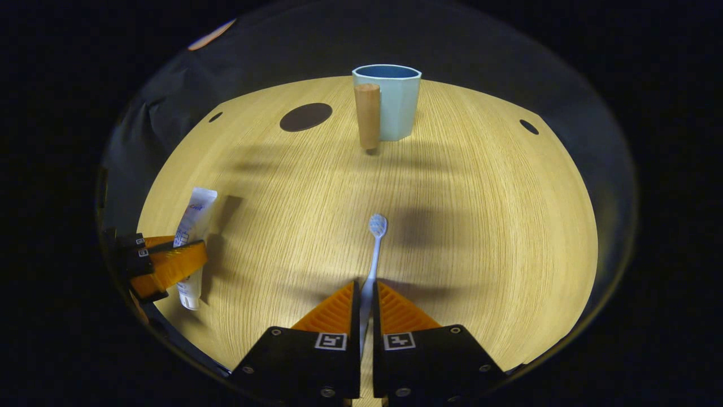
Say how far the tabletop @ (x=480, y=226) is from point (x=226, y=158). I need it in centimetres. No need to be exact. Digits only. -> 38
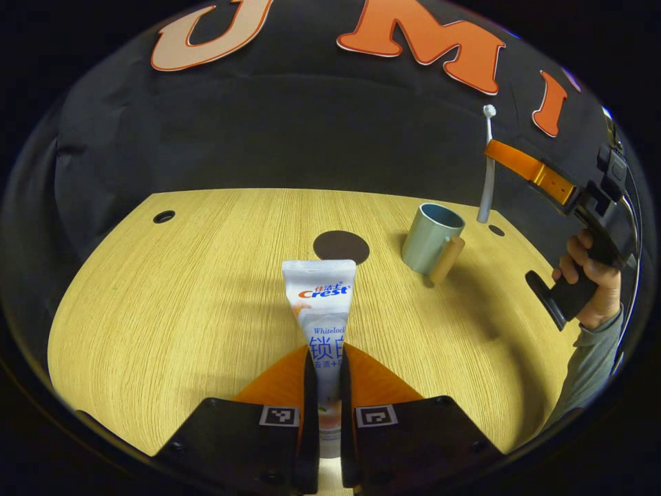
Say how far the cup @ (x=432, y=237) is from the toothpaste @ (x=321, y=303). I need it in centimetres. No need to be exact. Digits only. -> 26
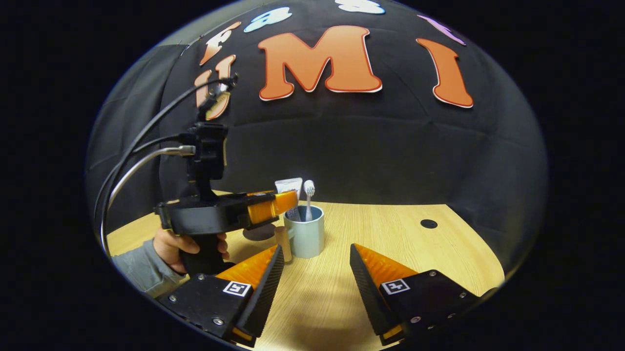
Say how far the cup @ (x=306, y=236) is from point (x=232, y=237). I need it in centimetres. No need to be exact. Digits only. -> 21
